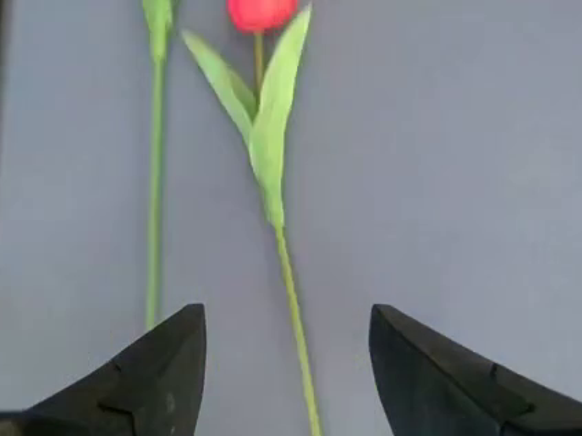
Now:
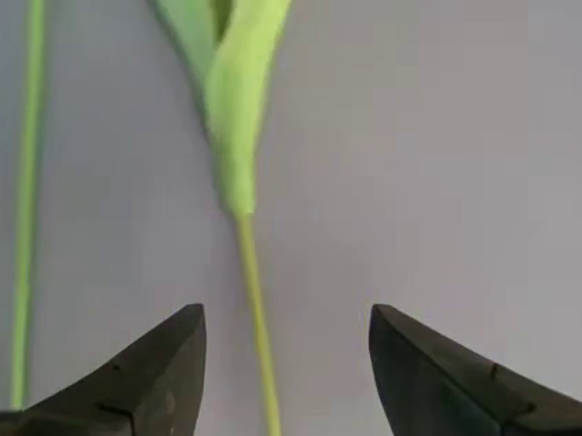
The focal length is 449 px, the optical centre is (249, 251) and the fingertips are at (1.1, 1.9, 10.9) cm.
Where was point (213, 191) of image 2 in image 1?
[260, 214]
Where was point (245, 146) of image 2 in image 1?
[275, 182]
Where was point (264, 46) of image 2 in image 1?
[280, 121]
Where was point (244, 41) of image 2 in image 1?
[267, 119]
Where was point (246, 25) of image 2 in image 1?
[268, 110]
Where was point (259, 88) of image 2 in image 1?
[281, 146]
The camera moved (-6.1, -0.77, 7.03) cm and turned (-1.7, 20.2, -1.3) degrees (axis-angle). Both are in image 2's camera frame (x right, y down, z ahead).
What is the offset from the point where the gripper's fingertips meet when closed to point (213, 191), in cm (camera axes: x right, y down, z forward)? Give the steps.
Match in image 1: (260, 214)
Lens distortion: small
With the camera's turn undone = (260, 214) rotated by (1.7, -20.2, 1.3) degrees = (97, 196)
Disparity in x = 97 - 213 = -116 px
Pixels from centre = 97 - 249 = -152 px
Depth = (focal length × move right - pixels from centre × move ahead) / disparity = (449 × (-6.1) - (-152) × 7.03) / (-116) = (-2738.9 - (-1068.56)) / (-116) = -1670.34 / (-116) = 14.4 cm
Right of the camera = (x - centre x) × depth / focal length = (213 - 249) × 14.4 / 449 = -1.2 cm
Down from the camera = (y - centre y) × depth / focal length = (191 - 251) × 14.4 / 449 = -1.9 cm
From the fingertips = (right, down, depth) - fingertips = (-1.2, -1.9, 14.4) - (1.1, 1.9, 10.9) = (-2.3, -3.8, 3.5) cm
If I closed now, would that point be between the fingertips? no
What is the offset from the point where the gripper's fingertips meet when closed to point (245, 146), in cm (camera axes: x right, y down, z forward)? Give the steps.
Match in image 1: (275, 182)
Lens distortion: small
With the camera's turn undone = (275, 182) rotated by (1.7, -20.2, 1.3) degrees = (114, 164)
Disparity in x = 114 - 245 = -131 px
Pixels from centre = 114 - 249 = -135 px
Depth = (focal length × move right - pixels from centre × move ahead) / disparity = (449 × (-6.1) - (-135) × 7.03) / (-131) = (-2738.9 - (-949.05)) / (-131) = -1789.85 / (-131) = 13.7 cm
Right of the camera = (x - centre x) × depth / focal length = (245 - 249) × 13.7 / 449 = -0.1 cm
Down from the camera = (y - centre y) × depth / focal length = (146 - 251) × 13.7 / 449 = -3.2 cm
From the fingertips = (right, down, depth) - fingertips = (-0.1, -3.2, 13.7) - (1.1, 1.9, 10.9) = (-1.2, -5.1, 2.8) cm
If I closed now, would that point be between the fingertips? no
